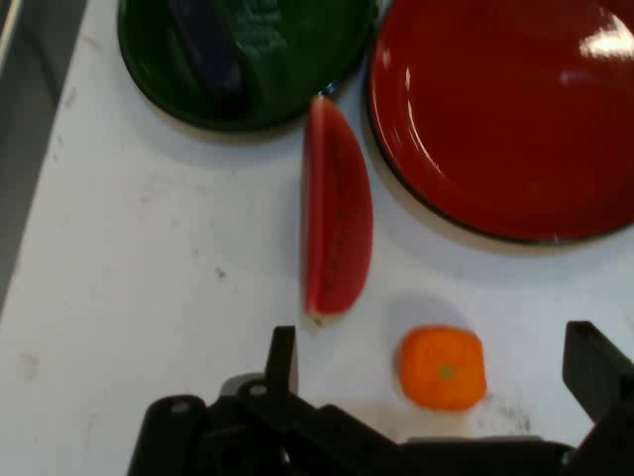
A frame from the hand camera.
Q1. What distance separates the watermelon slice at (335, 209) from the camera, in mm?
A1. about 399 millimeters

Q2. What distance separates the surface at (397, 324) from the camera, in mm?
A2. about 443 millimeters

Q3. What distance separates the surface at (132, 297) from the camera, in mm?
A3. about 490 millimeters

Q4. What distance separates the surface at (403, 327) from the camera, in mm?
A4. about 442 millimeters

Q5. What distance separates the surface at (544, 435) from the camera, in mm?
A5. about 408 millimeters

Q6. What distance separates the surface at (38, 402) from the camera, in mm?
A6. about 486 millimeters

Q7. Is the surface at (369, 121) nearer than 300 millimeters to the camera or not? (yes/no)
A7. no

